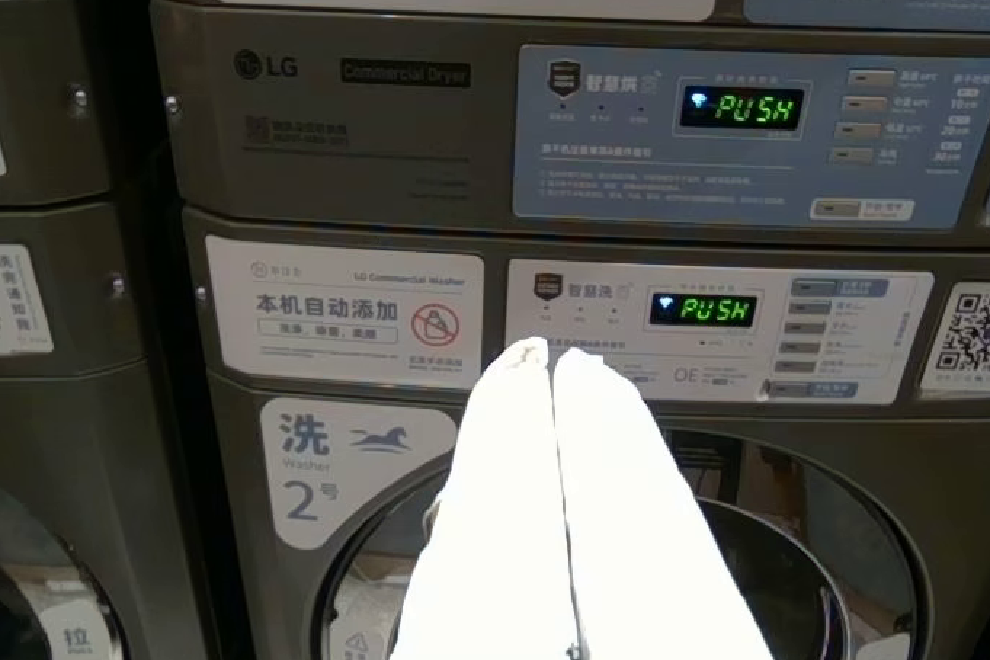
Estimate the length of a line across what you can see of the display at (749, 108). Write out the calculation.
True size ~ 6.9 cm
Endpoints: (682, 106), (800, 110)
Apparent size = sqrt((800 - 682)**2 + (110 - 106)**2) = 118 px
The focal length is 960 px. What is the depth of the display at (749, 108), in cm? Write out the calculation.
Depth = focal length * true size / apparent size = 960 * 6.9 / 118 = 56.1 cm
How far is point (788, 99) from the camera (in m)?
0.557
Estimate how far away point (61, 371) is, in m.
0.715
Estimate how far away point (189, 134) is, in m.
0.607
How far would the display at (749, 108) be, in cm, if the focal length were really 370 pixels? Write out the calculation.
Depth = focal length * true size / apparent size = 370 * 6.9 / 118 = 21.6 cm
